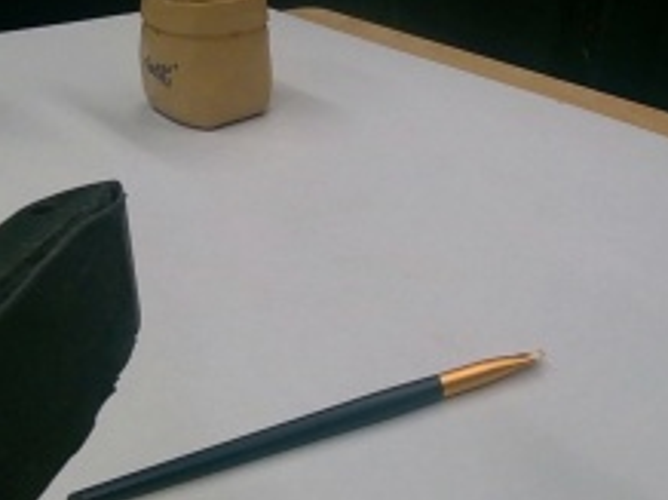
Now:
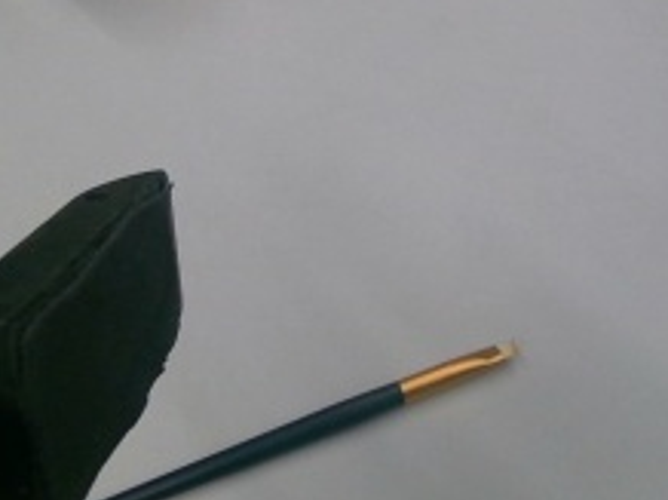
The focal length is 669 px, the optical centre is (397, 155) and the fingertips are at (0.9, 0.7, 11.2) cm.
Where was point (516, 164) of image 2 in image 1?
[526, 238]
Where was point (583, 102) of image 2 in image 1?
[583, 202]
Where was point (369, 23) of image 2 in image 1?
[388, 157]
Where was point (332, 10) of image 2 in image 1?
[355, 150]
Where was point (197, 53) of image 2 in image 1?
[238, 174]
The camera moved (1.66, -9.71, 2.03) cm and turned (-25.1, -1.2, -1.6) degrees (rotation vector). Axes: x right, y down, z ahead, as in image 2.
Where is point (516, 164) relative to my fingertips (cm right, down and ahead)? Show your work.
Same point in image 1: (526, 238)
Lens distortion: small
Without the rotation = (526, 238) rotated by (25.1, 1.2, 1.6) degrees = (548, -59)
Parallax in y = -59 - 164 = -223 px
Pixels from centre = -59 - 155 = -214 px
Depth = (focal length * move down - pixels from centre * move ahead) / parallax = (669 * (-9.71) - (-214) * 2.03) / (-223) = (-6495.99 - (-434.42)) / (-223) = -6061.57 / (-223) = 27.2 cm
Right of the camera = (x - centre x) * depth / focal length = (516 - 397) * 27.2 / 669 = 4.8 cm
Down from the camera = (y - centre y) * depth / focal length = (164 - 155) * 27.2 / 669 = 0.4 cm
From the fingertips = (right, down, depth) - fingertips = (4.8, 0.4, 27.2) - (0.9, 0.7, 11.2) = (3.9, -0.3, 16.0) cm
If I closed now, would that point be between the fingertips? no
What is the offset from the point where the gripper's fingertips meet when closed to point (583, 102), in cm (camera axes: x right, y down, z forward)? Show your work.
Same point in image 1: (583, 202)
Lens distortion: small
Without the rotation = (583, 202) rotated by (25.1, 1.2, 1.6) degrees = (614, -97)
Parallax in y = -97 - 102 = -199 px
Pixels from centre = -97 - 155 = -252 px
Depth = (focal length * move down - pixels from centre * move ahead) / parallax = (669 * (-9.71) - (-252) * 2.03) / (-199) = (-6495.99 - (-511.56)) / (-199) = -5984.43 / (-199) = 30.1 cm
Right of the camera = (x - centre x) * depth / focal length = (583 - 397) * 30.1 / 669 = 8.4 cm
Down from the camera = (y - centre y) * depth / focal length = (102 - 155) * 30.1 / 669 = -2.4 cm
From the fingertips = (right, down, depth) - fingertips = (8.4, -2.4, 30.1) - (0.9, 0.7, 11.2) = (7.5, -3.1, 18.9) cm
If I closed now, would that point be between the fingertips? no
